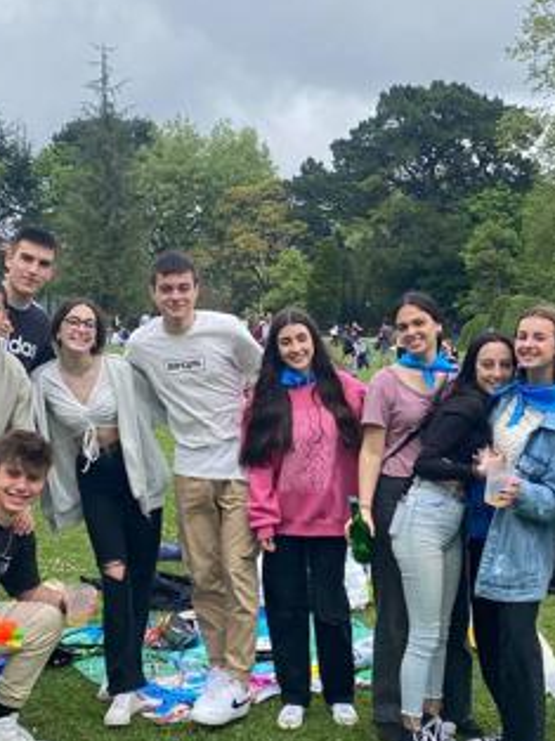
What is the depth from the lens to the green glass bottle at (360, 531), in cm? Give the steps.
Opposite edges: (357, 501), (357, 562)
Physical span parallel to the image plane ≈ 30.4 cm
Span in pixels = 562 - 501 = 61 px
Focal length ≈ 940 px
Depth = focal length * physical span / span in pixels = 940 * 30.4 / 61 = 468.5 cm
